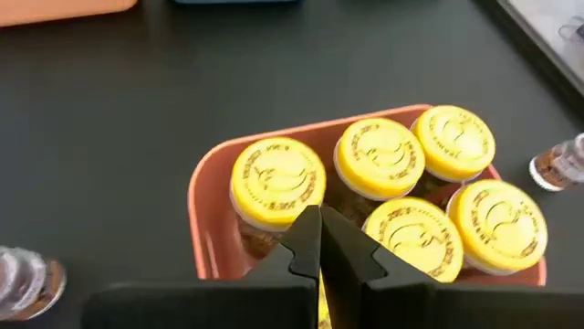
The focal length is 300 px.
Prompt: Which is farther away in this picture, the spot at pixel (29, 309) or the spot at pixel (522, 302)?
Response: The spot at pixel (29, 309)

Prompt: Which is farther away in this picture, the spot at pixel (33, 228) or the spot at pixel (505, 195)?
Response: The spot at pixel (33, 228)

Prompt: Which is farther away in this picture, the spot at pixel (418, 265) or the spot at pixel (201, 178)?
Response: The spot at pixel (201, 178)

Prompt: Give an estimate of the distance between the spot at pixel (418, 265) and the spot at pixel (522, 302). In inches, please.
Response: 4.6 inches

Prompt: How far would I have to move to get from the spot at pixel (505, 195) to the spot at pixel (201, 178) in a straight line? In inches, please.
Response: 6.8 inches

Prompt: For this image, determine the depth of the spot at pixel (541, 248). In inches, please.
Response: 6.0 inches

